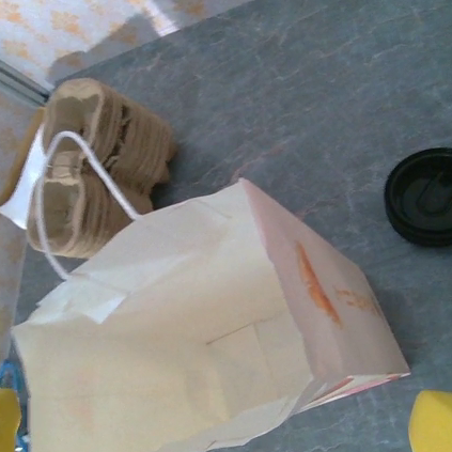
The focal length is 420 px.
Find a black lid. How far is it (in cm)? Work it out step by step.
Pixel: (425, 184)
Edges: (417, 243), (437, 148)
Span in the image = √((437 − 417)² + (243 − 148)²) = 97 px
Physical span ≈ 9.0 cm
Distance = focal length × physical span ÷ span in the image = 420 × 9.0 ÷ 97 = 39.0 cm
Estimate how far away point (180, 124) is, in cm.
63.5
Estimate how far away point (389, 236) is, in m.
0.437
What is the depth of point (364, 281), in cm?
41.9
